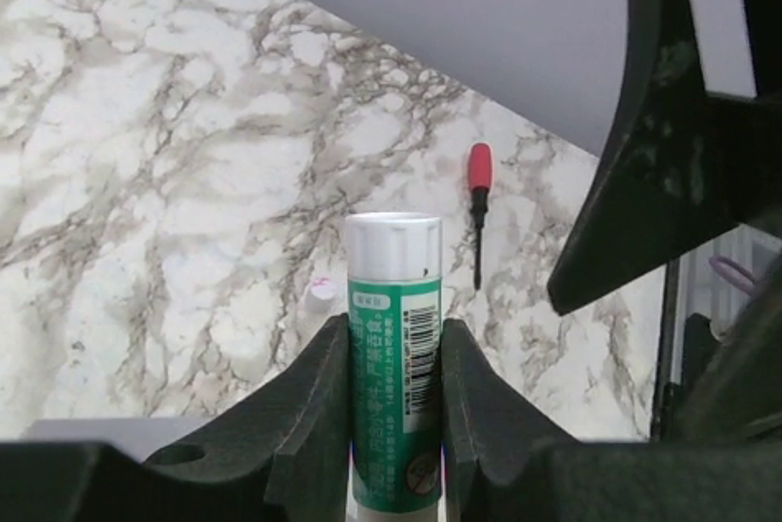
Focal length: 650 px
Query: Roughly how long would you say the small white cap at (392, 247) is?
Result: Around 1.9 centimetres long.
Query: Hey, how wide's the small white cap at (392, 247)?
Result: Somewhere near 1.3 centimetres.
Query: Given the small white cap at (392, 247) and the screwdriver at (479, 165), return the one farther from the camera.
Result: Looks like the screwdriver.
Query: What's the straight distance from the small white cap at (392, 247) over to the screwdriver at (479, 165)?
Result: Around 52.1 centimetres, point to point.
